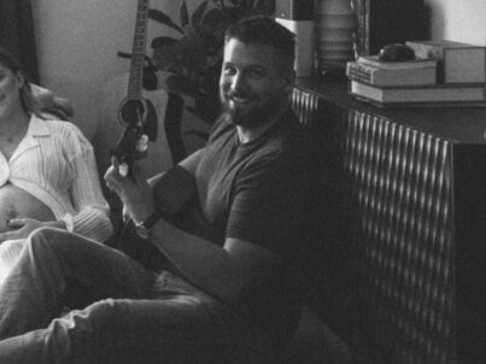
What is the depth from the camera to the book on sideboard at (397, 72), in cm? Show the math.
Edge pixels: (345, 72), (437, 75)
Physical size across the line of sight: about 21.7 cm
Size in the image = sqrt((437 - 345)^2 + (75 - 72)^2) = 92 px
Focal length: about 1460 px
Depth = focal length * physical size / size in the image = 1460 * 21.7 / 92 = 344.4 cm
